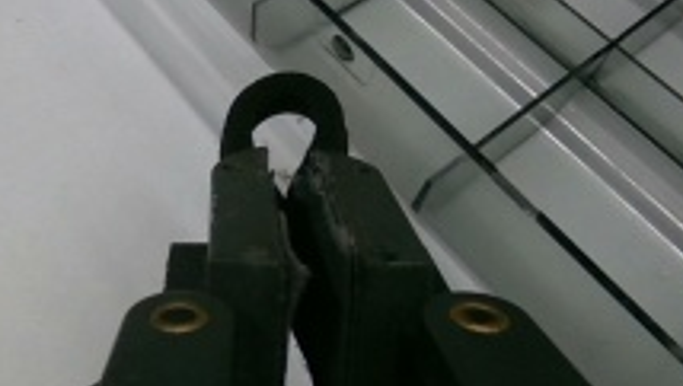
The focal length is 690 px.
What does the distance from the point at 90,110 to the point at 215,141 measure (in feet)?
0.11

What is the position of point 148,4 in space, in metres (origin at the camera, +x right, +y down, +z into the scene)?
(-0.055, -0.054, 0.191)

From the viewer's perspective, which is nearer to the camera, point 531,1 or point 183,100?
point 183,100

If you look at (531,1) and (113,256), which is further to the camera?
(531,1)

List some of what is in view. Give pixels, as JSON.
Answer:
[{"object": "black rubber ring", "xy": [285, 103]}, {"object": "clear compartment box", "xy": [579, 59]}]

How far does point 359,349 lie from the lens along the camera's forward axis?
0.262ft

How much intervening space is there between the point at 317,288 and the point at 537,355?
30mm

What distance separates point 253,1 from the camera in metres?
0.17

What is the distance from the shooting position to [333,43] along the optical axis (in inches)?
5.70

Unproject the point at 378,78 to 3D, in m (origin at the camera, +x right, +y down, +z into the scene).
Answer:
(0.007, -0.023, 0.140)

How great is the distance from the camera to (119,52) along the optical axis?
0.18 m

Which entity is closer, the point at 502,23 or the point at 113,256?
the point at 113,256

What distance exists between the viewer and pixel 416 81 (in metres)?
0.19

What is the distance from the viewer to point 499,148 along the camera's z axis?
0.586 feet

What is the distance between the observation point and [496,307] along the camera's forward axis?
0.252ft

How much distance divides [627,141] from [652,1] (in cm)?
5.3

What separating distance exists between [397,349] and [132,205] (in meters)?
0.10

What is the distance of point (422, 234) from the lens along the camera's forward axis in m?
0.17
